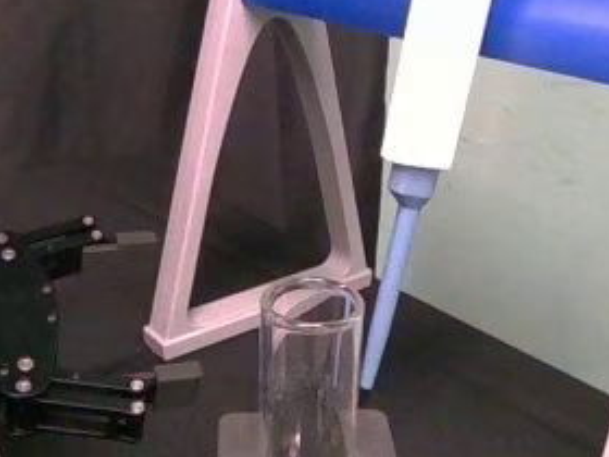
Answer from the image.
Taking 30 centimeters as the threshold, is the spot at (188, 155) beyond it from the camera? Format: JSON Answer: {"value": true}
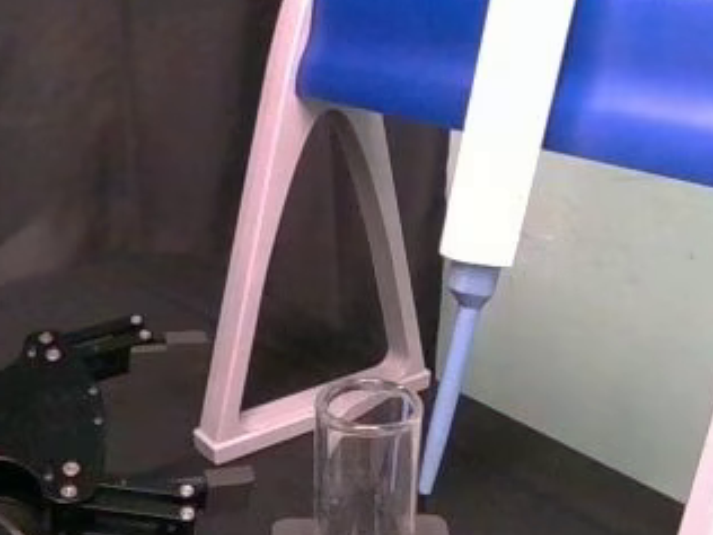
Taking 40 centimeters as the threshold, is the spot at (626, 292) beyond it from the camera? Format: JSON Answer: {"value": true}
